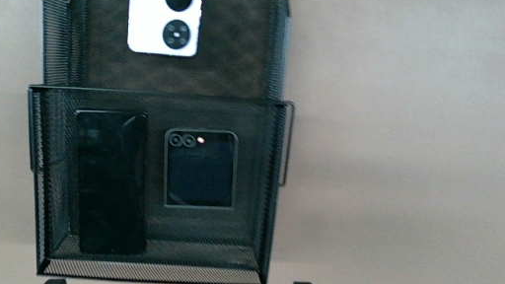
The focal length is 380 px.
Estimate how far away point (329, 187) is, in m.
0.545
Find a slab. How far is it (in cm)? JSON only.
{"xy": [112, 179], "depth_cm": 39.2}
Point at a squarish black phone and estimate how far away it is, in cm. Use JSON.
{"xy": [200, 170], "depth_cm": 39.0}
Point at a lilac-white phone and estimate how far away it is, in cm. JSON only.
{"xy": [166, 13], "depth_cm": 41.2}
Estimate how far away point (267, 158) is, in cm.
41.5
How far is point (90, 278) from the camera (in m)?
0.400
